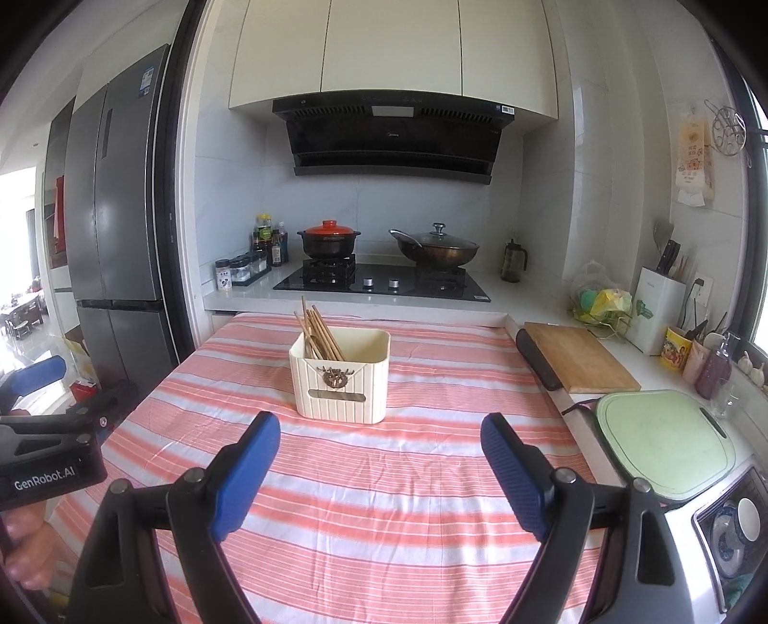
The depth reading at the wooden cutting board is 52.6 cm.
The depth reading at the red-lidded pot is 104.1 cm.
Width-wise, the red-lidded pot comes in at 20.9 cm.
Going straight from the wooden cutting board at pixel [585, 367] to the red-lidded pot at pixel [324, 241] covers 92.6 cm.
